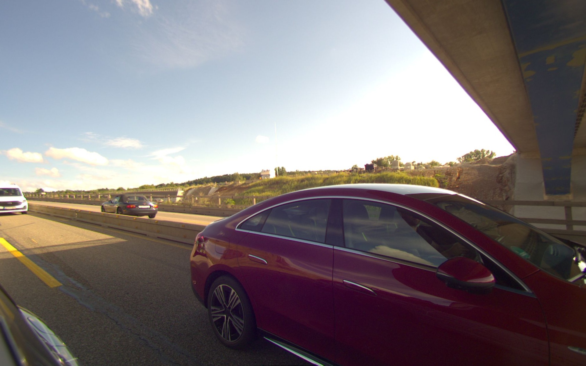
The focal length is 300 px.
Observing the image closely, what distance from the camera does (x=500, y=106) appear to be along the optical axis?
1963cm

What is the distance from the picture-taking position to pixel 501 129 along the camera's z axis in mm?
26446

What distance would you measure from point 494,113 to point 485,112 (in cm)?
118

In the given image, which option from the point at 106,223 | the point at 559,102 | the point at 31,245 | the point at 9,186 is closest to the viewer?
the point at 31,245

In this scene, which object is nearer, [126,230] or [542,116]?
[126,230]

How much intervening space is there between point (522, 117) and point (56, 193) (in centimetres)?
6537

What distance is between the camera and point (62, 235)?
9778 millimetres

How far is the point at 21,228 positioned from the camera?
11.6m

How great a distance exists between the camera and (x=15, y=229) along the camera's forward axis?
1118cm

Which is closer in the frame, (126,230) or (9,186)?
(126,230)

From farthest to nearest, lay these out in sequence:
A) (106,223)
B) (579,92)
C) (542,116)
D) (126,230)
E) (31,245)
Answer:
(542,116), (579,92), (106,223), (126,230), (31,245)

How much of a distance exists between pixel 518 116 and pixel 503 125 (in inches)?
126

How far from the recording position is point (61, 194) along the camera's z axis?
4855 cm

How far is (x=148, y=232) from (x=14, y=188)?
55.6 ft

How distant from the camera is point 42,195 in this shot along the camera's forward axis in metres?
51.6

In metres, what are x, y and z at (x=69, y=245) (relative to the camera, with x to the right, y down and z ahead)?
(-5.61, 1.59, 7.81)

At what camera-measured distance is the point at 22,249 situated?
750cm

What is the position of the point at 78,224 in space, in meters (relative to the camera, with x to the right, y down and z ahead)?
(-8.84, 1.73, 12.80)

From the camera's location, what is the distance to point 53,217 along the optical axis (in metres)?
16.4

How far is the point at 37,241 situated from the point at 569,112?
2540cm

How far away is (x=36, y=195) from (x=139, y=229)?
69.9 metres

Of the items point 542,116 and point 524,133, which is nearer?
point 542,116

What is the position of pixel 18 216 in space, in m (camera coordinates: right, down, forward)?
(-15.61, 1.92, 17.59)
